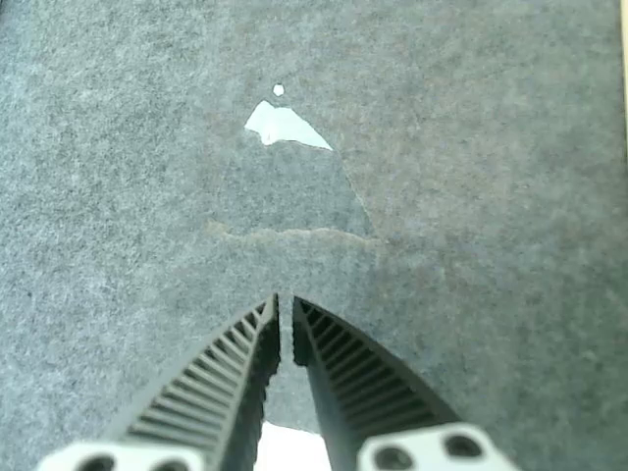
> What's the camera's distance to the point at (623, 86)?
158 millimeters, roughly.
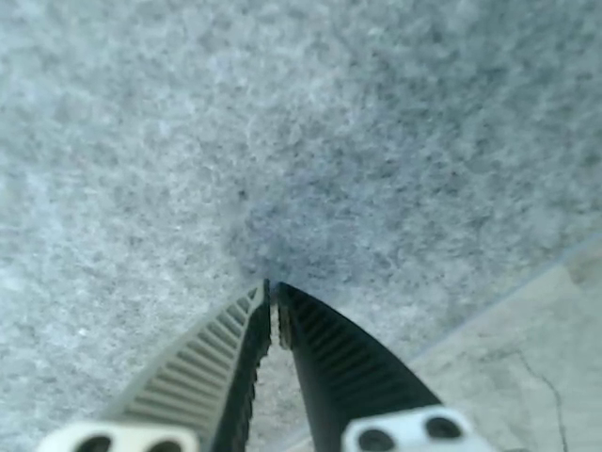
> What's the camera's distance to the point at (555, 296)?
127 millimeters, roughly.
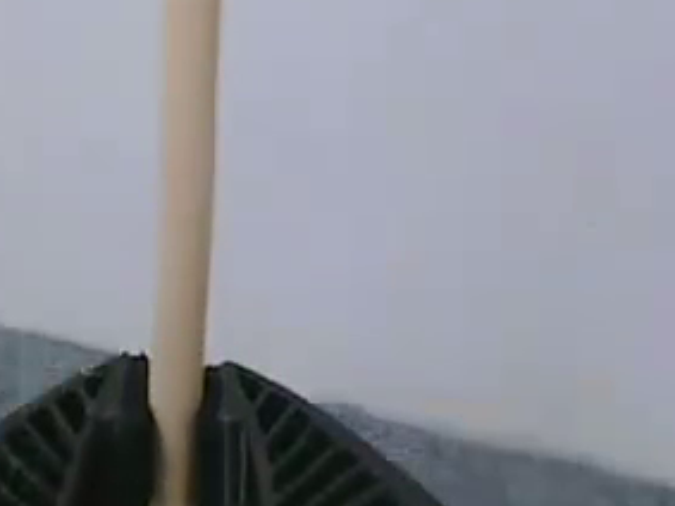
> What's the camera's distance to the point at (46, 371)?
455 millimeters, roughly.
